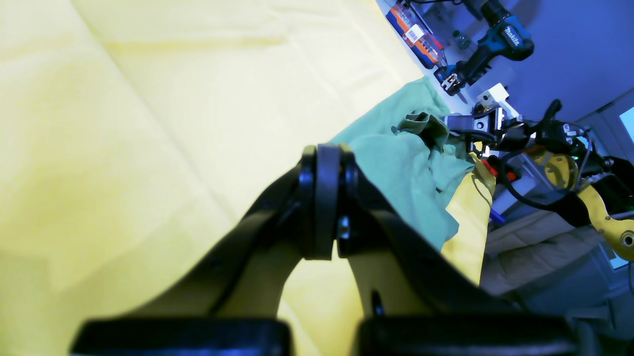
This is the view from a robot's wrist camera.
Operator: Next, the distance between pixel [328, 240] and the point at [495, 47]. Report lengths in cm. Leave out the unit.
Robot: 83.5
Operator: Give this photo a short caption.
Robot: Gripper above a table with teal fabric
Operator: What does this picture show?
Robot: A black gripper reaches over a pale yellow surface toward a crumpled teal cloth, with tools and equipment in the background.
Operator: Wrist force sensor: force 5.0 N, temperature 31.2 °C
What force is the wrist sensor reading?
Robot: 5.0 N
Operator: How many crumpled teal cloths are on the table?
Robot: There is one crumpled teal cloth.
